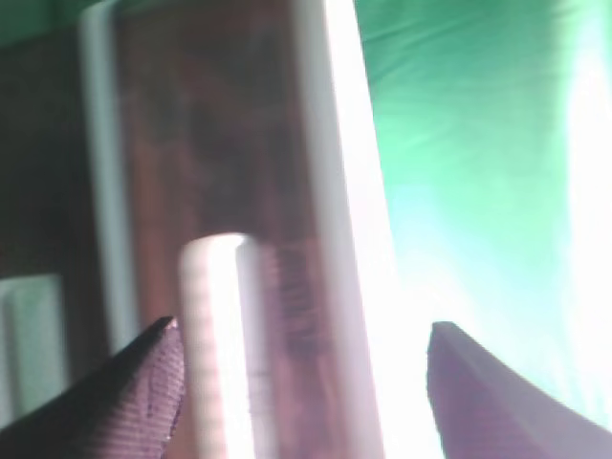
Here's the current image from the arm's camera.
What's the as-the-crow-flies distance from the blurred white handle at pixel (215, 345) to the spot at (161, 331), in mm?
Roughly 68mm.
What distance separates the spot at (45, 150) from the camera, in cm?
Roughly 20.8cm.
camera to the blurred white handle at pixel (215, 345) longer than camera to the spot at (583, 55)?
No.
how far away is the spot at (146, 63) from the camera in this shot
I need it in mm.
Roughly 204mm.
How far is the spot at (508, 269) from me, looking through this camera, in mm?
Roughly 369mm.
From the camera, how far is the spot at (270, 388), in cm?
Roughly 18.0cm.
